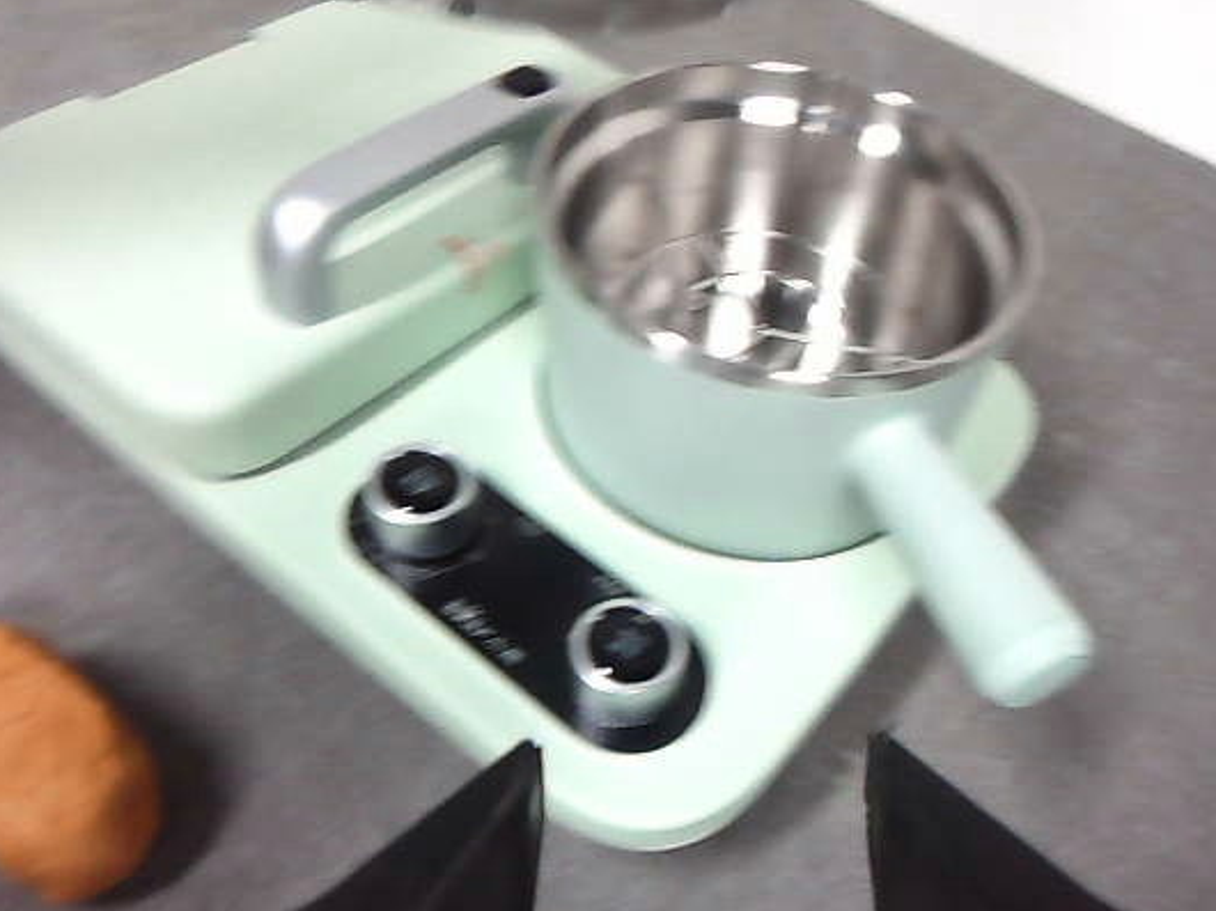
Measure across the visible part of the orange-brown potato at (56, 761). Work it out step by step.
Actual span ~ 6.9 cm
Edges: (56, 657), (56, 900)
Span in pixels = 900 - 657 = 243 px
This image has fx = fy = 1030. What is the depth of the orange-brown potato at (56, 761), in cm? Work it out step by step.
Depth = focal length * actual span / span in pixels = 1030 * 6.9 / 243 = 29.2 cm
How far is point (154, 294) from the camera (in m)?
0.34
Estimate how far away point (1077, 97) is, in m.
0.67
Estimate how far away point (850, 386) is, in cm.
28.2
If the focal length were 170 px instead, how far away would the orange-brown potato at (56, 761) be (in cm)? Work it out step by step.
Depth = focal length * actual span / span in pixels = 170 * 6.9 / 243 = 4.8 cm
